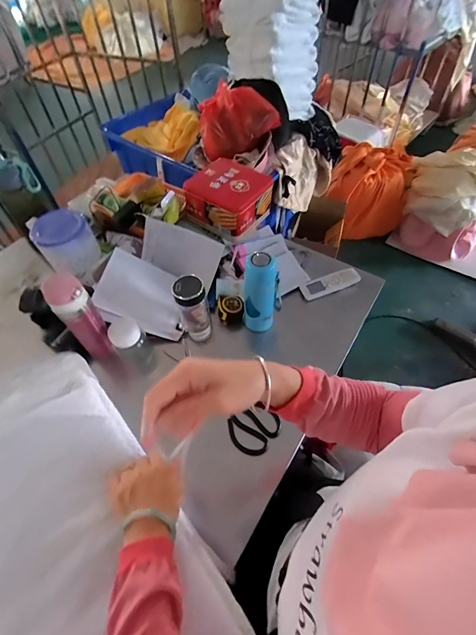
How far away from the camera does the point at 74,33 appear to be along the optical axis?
1983 mm

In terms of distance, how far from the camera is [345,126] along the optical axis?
7.685 feet

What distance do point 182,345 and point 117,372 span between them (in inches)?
8.58

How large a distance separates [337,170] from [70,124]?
1.79 meters

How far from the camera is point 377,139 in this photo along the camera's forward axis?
7.963 ft

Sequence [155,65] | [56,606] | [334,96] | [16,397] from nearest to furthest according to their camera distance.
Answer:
[56,606]
[16,397]
[155,65]
[334,96]

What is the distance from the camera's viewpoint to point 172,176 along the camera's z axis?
4.200 feet

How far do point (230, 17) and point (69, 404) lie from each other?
4.646 ft

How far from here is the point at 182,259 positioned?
0.82 meters

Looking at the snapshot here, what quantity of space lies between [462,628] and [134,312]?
28.28 inches

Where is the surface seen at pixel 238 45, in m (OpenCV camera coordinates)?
(0.002, -1.048, 1.216)

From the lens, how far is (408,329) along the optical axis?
5.350 feet

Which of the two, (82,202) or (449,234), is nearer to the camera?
(82,202)

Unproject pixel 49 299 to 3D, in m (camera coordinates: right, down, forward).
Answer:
(-0.339, -0.033, 0.587)

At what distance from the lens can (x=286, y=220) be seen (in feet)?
4.96

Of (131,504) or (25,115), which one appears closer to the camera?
(131,504)

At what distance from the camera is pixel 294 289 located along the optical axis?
0.84 meters

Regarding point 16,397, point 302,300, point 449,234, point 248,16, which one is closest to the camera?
point 16,397

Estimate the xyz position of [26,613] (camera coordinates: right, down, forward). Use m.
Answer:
(-0.242, 0.341, 0.379)

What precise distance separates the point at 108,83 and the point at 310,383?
2.62m

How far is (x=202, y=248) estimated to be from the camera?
2.612 ft

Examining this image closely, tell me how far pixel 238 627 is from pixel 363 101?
103.67 inches

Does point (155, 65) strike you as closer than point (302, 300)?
No
